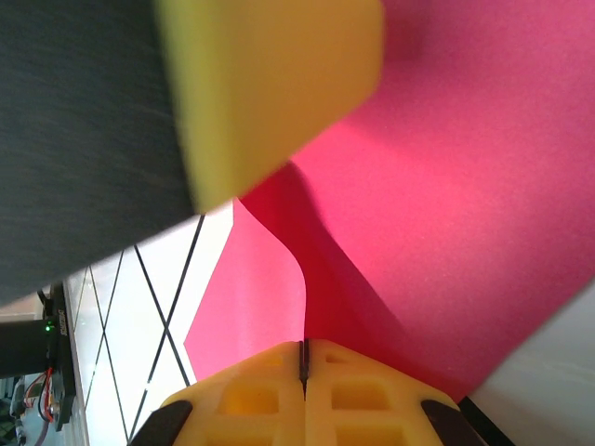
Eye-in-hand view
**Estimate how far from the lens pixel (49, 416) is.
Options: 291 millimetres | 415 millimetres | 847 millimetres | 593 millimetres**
415 millimetres

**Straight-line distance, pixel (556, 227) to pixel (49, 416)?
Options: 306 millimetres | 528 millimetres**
528 millimetres

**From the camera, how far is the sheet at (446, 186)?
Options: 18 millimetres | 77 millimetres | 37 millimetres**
77 millimetres

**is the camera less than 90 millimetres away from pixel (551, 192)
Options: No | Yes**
Yes

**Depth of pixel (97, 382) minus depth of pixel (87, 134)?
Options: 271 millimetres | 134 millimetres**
271 millimetres

